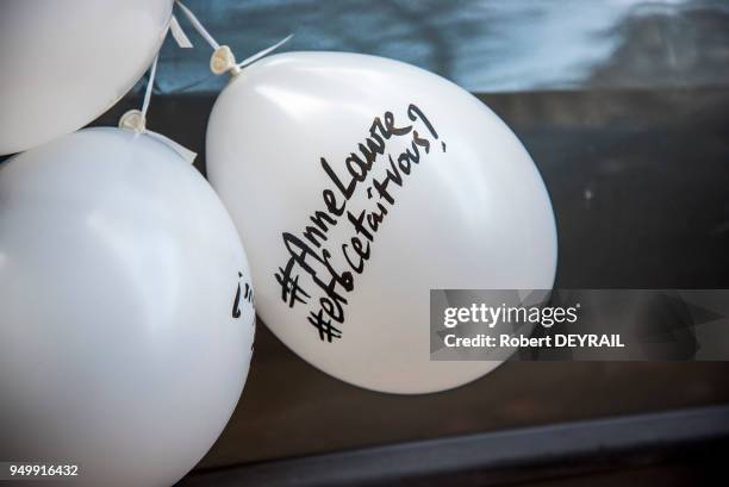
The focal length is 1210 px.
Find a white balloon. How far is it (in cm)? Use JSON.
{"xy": [343, 205], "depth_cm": 83.6}
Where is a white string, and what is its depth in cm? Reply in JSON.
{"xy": [149, 86], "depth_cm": 84.6}
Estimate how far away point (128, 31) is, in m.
0.76
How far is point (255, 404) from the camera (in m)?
1.11
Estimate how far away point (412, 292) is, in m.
0.84
